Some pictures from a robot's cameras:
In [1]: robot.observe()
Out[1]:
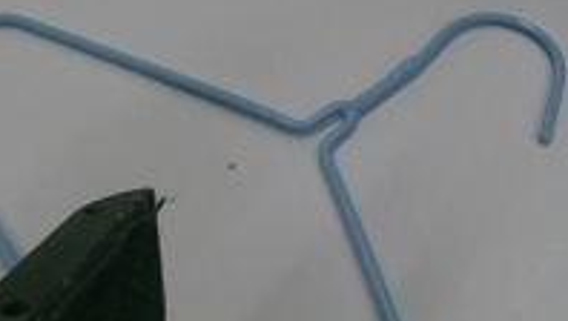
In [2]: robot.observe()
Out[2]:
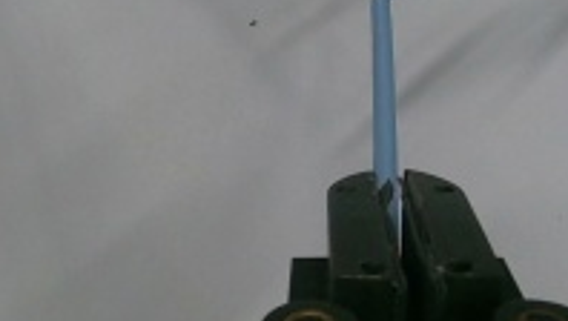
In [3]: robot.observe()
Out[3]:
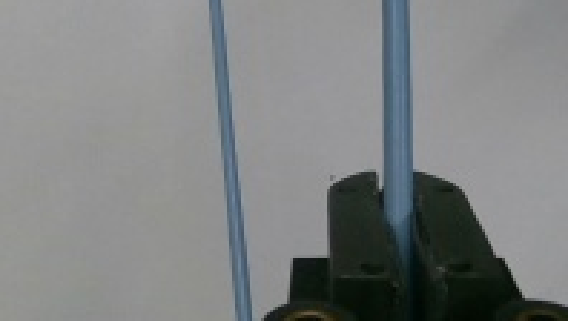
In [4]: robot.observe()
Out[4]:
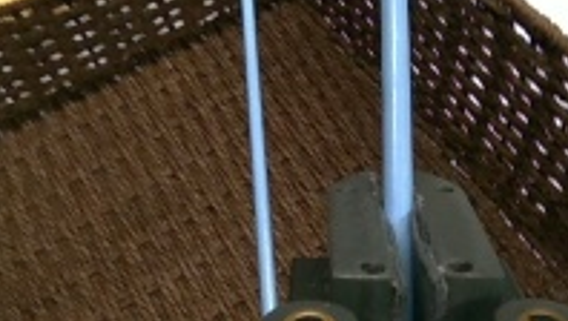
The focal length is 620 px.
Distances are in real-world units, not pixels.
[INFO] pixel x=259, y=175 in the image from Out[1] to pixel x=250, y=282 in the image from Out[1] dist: 1.5 inches
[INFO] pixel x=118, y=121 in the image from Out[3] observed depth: 11.8 inches
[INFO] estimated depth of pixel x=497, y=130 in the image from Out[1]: 8.4 inches
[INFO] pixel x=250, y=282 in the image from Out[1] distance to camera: 7.4 inches
